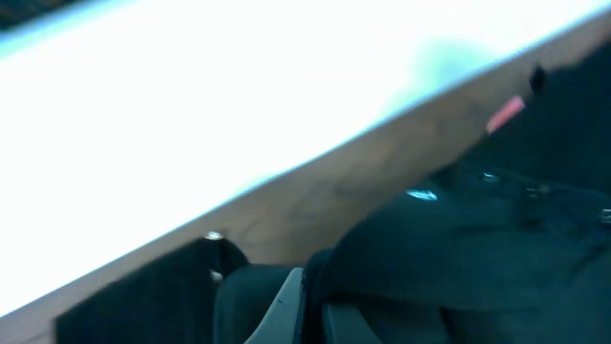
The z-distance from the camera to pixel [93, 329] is 17.9 inches.
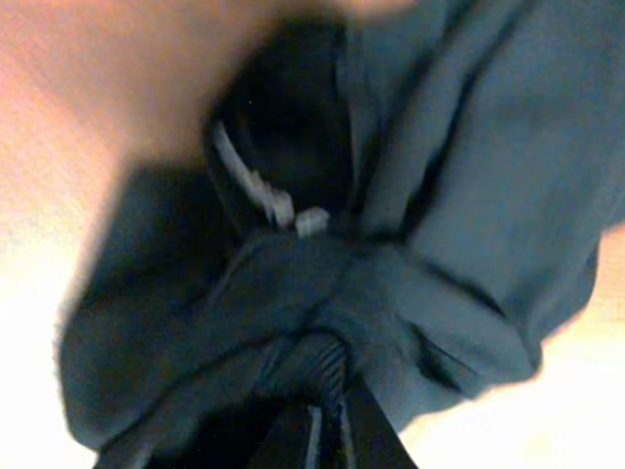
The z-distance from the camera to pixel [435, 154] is 8.5 inches.
